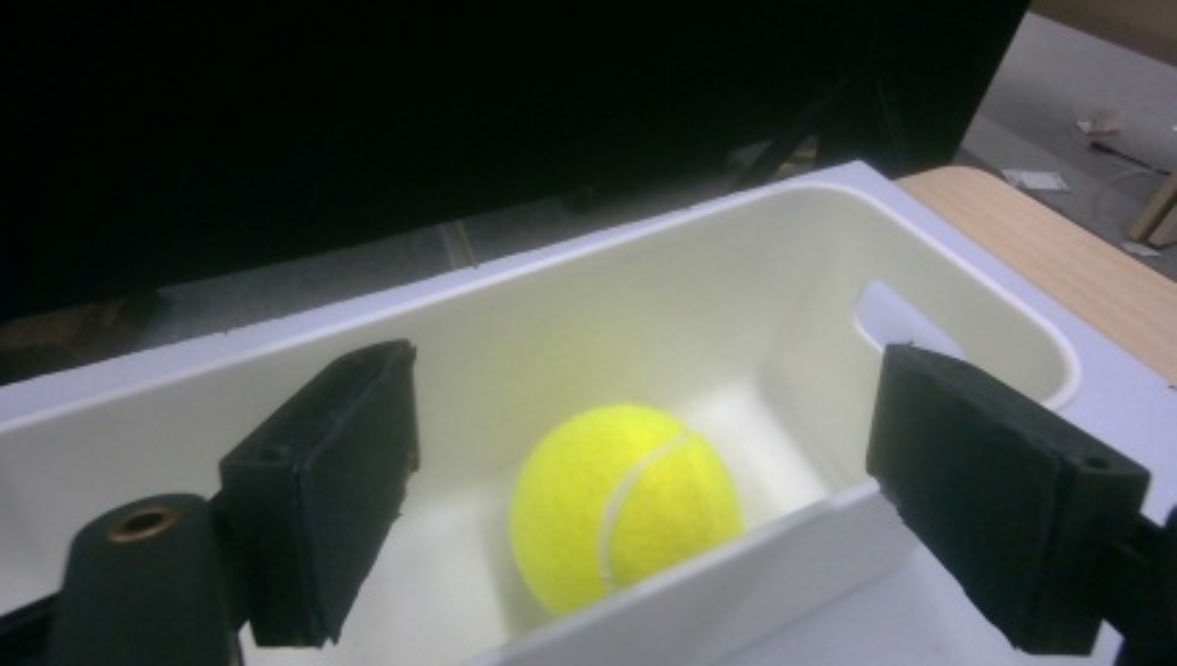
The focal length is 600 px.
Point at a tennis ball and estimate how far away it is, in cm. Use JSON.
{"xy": [623, 506], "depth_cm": 15.6}
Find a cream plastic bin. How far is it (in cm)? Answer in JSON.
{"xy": [717, 312], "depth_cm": 21.3}
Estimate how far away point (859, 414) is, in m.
0.212
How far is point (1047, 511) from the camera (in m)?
0.068
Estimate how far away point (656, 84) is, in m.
1.145
